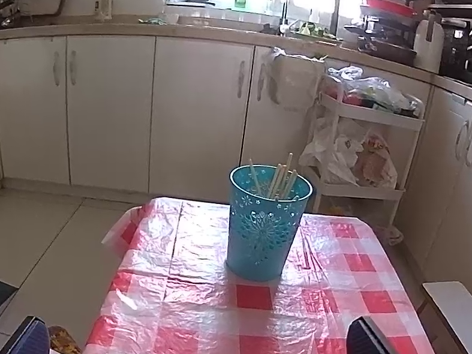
[request] Can you estimate how wide the teal cup actually is? Answer in cm. Reply in plain English.
[reply] The width of the teal cup is 11.2 cm.
[request] Can u tell how long the teal cup is
Answer in cm. Reply in plain English.
[reply] The longest side of the teal cup is approximately 19.9 cm.
[request] What's the camera's distance to the table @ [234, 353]? Answer in cm. Reply in plain English.
[reply] Looking through the camera, the table is about 46.3 cm away.
[request] Can you tell how far the teal cup is from the camera? Answer in cm. Reply in plain English.
[reply] In this image, the depth of the teal cup is roughly 54.4 cm.
